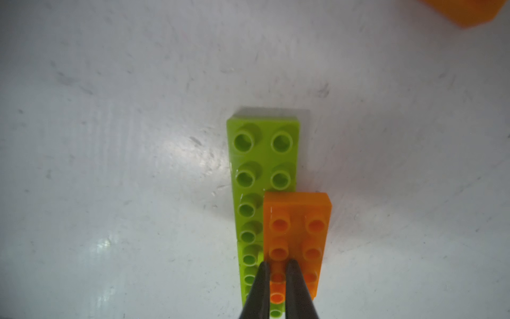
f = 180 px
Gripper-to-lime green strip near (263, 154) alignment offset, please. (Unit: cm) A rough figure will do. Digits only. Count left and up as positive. (0, 6)
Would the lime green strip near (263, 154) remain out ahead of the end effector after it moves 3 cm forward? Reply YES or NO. NO
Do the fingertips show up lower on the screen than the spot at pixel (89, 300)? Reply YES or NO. NO
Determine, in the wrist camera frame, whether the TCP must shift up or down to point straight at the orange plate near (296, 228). up
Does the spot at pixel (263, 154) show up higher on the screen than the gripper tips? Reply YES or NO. YES
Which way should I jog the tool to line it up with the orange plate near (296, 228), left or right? right
